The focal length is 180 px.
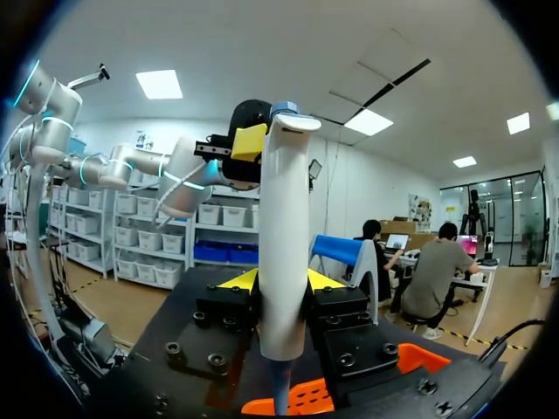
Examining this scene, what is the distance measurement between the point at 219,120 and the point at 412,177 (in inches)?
182.14

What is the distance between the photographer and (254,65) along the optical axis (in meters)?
1.544

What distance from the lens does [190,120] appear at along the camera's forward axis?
256.8cm

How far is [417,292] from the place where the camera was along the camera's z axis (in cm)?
100.1

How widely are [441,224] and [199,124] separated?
276.61 inches

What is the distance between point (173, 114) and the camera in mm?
2407

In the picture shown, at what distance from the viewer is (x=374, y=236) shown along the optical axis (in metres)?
1.866

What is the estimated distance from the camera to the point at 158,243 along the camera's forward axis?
6.408 ft

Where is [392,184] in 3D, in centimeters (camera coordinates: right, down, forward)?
(246.4, -43.7, 363.1)

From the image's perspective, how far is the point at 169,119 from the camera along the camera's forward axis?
2457mm

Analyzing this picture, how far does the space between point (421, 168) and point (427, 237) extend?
220.9 cm

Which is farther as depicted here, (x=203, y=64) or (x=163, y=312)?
(x=203, y=64)

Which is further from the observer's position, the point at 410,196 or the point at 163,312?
the point at 410,196

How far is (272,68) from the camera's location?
158.8cm

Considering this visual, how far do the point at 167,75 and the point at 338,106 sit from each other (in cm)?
225.6

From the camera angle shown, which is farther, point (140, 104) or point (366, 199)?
point (366, 199)

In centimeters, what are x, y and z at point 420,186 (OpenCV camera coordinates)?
(373.5, -47.9, 399.7)
